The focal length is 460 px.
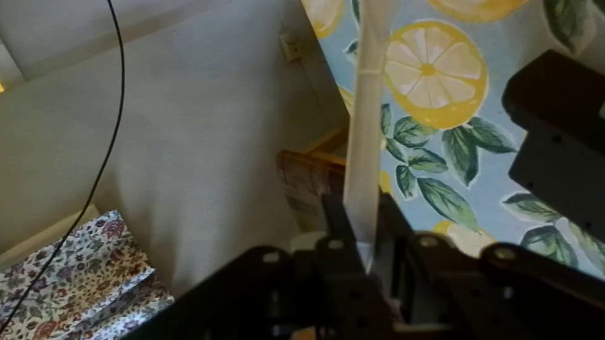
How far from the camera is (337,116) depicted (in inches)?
62.58

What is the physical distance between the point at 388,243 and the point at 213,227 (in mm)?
1270

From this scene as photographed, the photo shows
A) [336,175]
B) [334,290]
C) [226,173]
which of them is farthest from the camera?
[226,173]

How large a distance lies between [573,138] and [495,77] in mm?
82

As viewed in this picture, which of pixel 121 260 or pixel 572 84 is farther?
pixel 121 260

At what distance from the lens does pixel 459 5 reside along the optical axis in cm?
26.7

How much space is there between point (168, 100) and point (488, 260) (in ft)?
4.145

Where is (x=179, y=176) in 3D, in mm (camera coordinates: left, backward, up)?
(357, -1316, -19)

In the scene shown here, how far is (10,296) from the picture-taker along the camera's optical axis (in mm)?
1054

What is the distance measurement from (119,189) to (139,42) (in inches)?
16.12

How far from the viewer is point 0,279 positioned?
3.424 ft

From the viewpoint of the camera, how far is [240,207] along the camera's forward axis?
1.413 m

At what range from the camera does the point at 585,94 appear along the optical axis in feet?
0.704

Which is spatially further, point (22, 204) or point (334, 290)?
point (22, 204)

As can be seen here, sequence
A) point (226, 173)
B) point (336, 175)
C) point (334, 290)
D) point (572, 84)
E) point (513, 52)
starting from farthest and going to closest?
point (226, 173), point (336, 175), point (513, 52), point (572, 84), point (334, 290)

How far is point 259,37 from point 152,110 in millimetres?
417

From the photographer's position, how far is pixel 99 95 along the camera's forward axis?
1.186 meters

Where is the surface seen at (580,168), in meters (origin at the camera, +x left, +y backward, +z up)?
(-0.120, -0.206, 0.001)

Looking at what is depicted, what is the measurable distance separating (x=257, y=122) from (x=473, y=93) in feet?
3.871

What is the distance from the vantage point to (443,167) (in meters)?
0.341

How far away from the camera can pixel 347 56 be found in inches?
14.15

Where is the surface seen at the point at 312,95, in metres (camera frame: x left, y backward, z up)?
(-0.032, -1.537, 0.250)

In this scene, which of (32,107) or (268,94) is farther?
(268,94)
